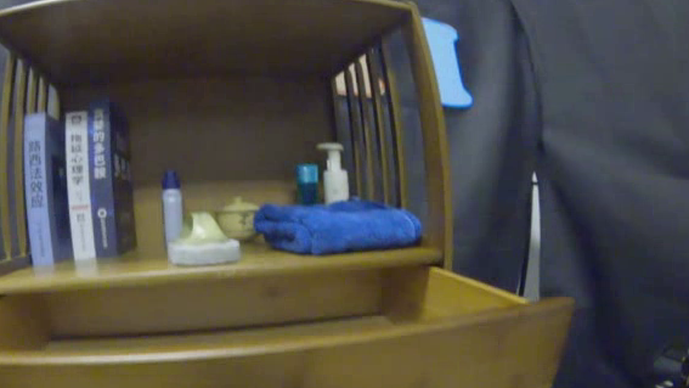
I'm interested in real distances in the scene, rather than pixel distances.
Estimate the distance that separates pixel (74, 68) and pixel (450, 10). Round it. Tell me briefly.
Roughly 105 cm in a straight line.
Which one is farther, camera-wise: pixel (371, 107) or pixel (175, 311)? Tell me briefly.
Looks like pixel (371, 107).
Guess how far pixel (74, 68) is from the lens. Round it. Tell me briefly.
It's 56 cm away.
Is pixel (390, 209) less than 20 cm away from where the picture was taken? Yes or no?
no
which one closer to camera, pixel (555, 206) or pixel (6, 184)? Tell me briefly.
That's pixel (6, 184).
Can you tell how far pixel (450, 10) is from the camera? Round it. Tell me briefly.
Estimated at 111 cm.
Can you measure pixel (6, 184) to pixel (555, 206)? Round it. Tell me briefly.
The distance is about 140 cm.
